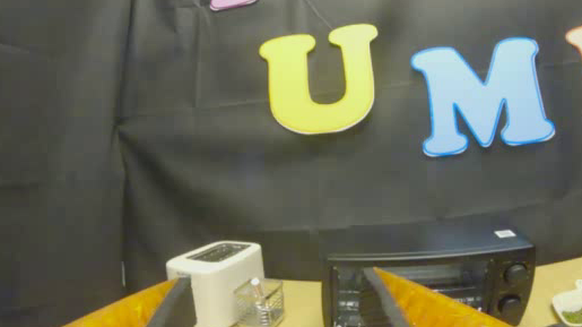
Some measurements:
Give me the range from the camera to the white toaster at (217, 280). 661 mm.
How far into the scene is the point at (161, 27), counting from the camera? 1155 mm.
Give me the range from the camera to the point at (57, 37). 880 mm.
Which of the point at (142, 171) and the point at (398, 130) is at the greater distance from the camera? The point at (142, 171).
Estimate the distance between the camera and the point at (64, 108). 898 mm.
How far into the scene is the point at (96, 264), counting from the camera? 936 mm.
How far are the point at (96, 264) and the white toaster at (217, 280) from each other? 521 mm.
